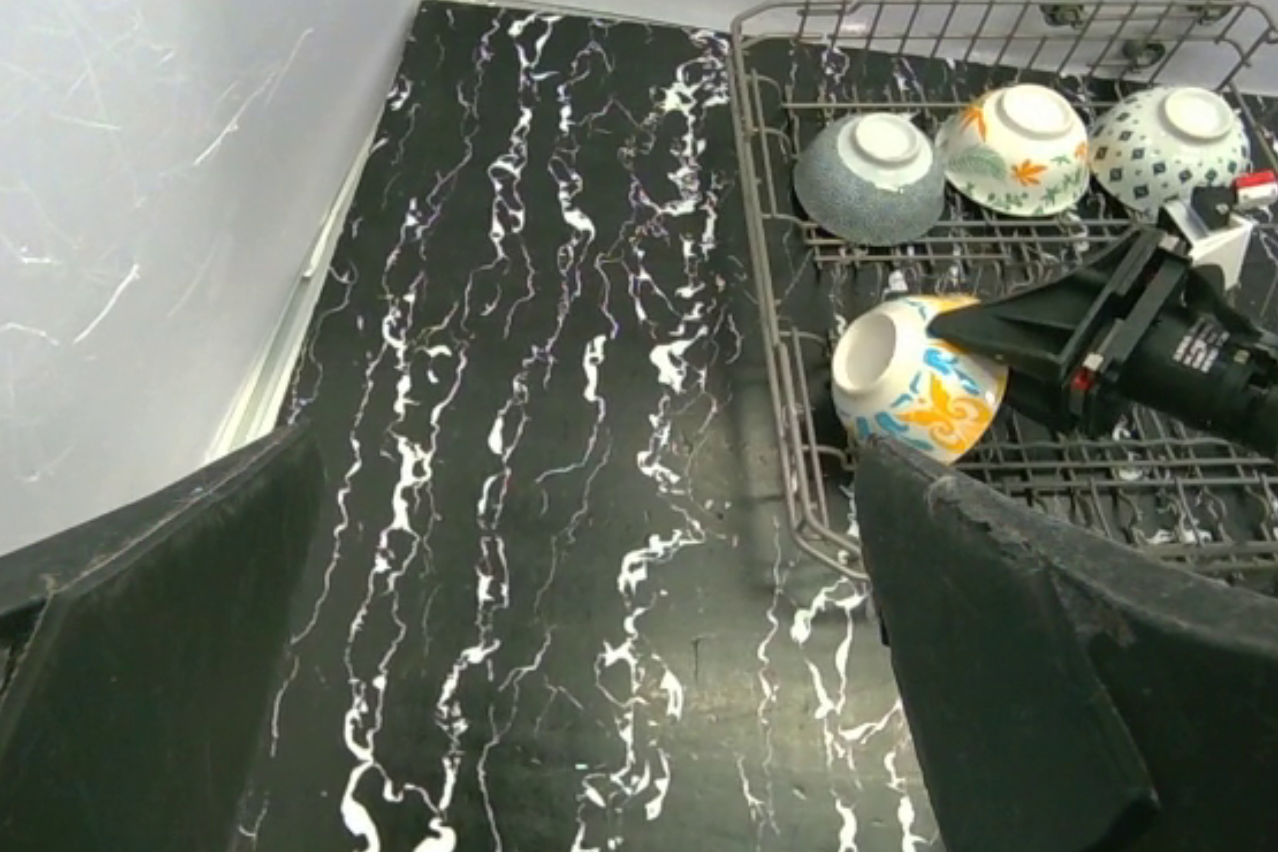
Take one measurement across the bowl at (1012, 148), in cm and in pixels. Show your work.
True size ≈ 9.7 cm
Edge pixels: (1008, 89), (1016, 215)
Apparent size = sqrt((1016 - 1008)^2 + (215 - 89)^2) = 126 px
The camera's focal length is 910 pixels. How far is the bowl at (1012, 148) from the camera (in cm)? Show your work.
Distance from the camera = focal length * true size / apparent size = 910 * 9.7 / 126 = 70.1 cm
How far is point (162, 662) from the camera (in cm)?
9.1
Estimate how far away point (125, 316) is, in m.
0.495
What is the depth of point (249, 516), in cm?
11.4
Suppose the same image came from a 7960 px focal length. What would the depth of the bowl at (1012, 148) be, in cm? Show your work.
Distance from the camera = focal length * true size / apparent size = 7960 * 9.7 / 126 = 612.8 cm
